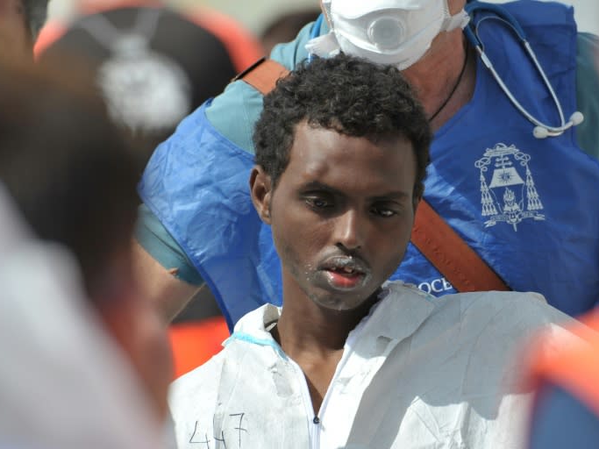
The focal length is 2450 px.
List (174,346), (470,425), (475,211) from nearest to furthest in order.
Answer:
(470,425), (475,211), (174,346)

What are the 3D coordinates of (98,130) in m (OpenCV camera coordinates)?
(-0.16, -0.07, 1.94)

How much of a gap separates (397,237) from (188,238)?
123 centimetres

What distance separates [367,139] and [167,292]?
126 centimetres

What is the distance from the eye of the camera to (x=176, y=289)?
588cm

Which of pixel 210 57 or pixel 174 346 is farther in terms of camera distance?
pixel 210 57

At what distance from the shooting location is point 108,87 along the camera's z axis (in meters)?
2.22

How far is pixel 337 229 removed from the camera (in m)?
4.64

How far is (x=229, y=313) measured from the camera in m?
5.82

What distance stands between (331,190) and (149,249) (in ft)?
4.15

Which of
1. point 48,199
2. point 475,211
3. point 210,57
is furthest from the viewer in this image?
point 210,57

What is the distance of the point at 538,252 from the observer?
18.0 ft

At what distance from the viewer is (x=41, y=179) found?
191 cm

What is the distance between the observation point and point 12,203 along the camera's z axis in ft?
6.27

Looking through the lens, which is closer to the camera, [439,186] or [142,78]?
[439,186]

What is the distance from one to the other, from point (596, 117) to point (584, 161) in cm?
23

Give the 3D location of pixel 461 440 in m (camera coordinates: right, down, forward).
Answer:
(0.29, 0.38, 4.31)

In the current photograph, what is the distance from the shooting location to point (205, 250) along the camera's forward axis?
5.78m

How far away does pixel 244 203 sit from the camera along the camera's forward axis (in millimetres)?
5781

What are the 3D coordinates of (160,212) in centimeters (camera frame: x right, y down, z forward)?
(-34, -3, 590)

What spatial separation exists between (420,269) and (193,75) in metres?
3.59

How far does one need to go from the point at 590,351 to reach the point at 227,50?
7502 millimetres
